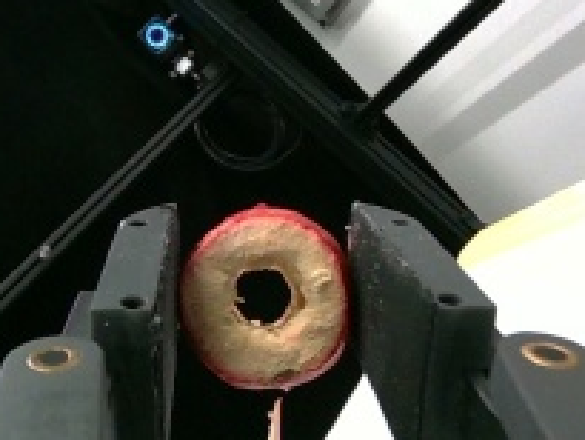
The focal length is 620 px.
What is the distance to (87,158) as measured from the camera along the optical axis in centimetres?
127.8

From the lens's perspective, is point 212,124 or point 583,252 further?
point 212,124

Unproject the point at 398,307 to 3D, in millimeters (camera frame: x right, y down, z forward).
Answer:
(13, 11, 82)

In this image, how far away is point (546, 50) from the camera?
141.6 centimetres

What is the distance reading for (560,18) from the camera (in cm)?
136.3

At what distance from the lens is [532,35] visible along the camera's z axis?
1.416m

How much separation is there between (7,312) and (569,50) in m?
1.266

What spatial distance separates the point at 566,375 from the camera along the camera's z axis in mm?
66

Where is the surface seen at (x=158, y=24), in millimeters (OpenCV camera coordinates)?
(-319, -463, 1436)

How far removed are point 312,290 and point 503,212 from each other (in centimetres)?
171.0

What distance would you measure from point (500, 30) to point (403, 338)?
4.910 ft

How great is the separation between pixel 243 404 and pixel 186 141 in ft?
1.939

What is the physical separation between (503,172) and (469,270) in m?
1.163

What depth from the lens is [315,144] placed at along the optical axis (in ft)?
4.967

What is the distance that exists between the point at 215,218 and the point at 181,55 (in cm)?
40.7

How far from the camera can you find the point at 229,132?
1.460 metres

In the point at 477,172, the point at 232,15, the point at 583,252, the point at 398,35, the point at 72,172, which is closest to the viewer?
the point at 583,252

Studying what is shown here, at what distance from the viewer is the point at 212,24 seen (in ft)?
4.502

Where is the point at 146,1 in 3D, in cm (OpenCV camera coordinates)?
(-34.5, -51.7, 143.1)

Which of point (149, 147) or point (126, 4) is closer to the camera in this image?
point (149, 147)

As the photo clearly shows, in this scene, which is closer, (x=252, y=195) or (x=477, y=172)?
(x=252, y=195)

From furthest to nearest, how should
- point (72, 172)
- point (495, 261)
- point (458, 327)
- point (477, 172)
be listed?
point (477, 172), point (72, 172), point (495, 261), point (458, 327)

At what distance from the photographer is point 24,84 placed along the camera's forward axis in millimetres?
1260
